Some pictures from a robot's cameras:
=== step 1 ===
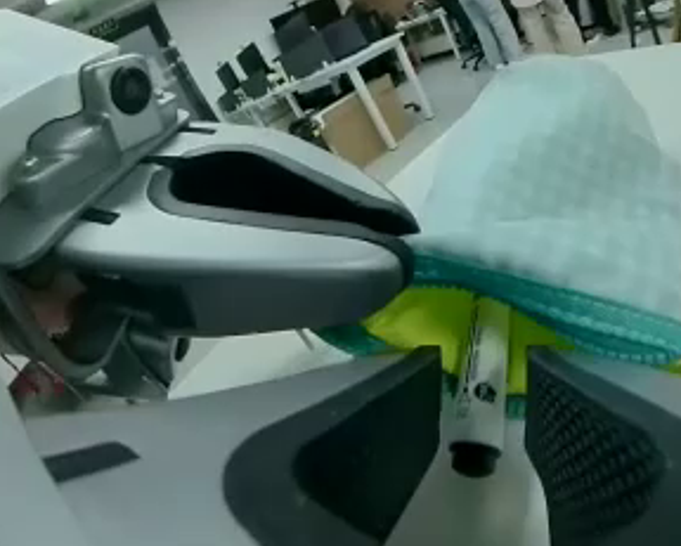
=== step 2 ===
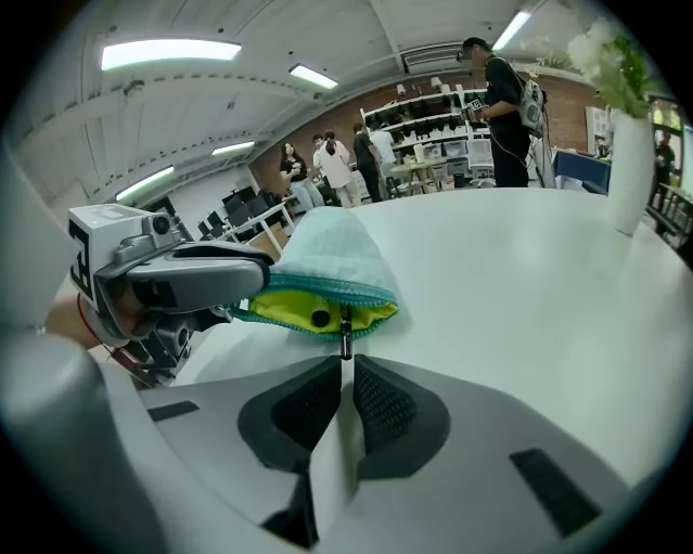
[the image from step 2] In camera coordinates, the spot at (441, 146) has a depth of 2.42 meters.
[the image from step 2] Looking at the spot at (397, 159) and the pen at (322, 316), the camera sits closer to the pen at (322, 316).
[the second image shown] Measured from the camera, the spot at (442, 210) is 0.27 meters away.
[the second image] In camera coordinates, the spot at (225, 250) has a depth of 0.13 meters.
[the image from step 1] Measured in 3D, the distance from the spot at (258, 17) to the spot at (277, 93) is 2.69 meters.
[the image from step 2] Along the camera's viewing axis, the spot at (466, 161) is 2.38 meters out.
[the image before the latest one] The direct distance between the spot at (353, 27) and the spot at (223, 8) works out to 3.45 meters.
